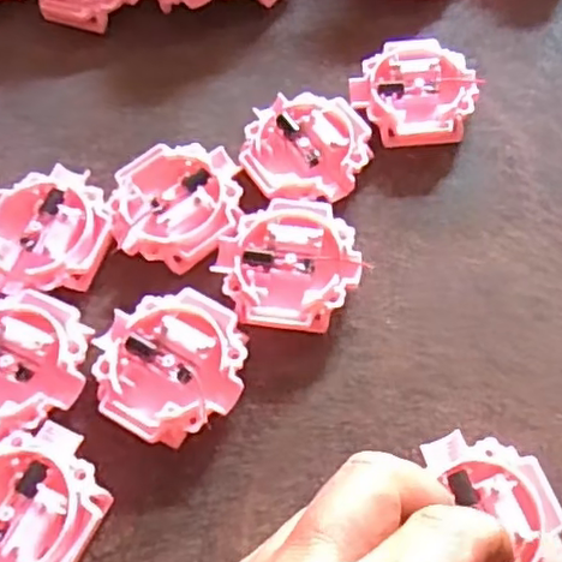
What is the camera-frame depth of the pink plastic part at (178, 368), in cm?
26.3
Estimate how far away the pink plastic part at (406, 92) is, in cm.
32.2
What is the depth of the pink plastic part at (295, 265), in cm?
28.1
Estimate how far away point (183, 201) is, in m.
0.286
